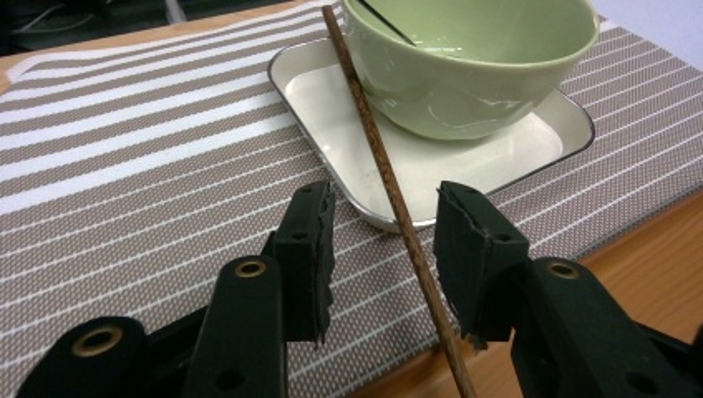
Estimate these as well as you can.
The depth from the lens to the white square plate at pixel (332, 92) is 23 centimeters.
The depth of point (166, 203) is 18 centimeters.
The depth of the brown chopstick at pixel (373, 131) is 18 centimeters.
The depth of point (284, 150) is 20 centimeters.
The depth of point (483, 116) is 17 centimeters.
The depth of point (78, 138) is 20 centimeters.
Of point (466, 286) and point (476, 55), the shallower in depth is point (466, 286).
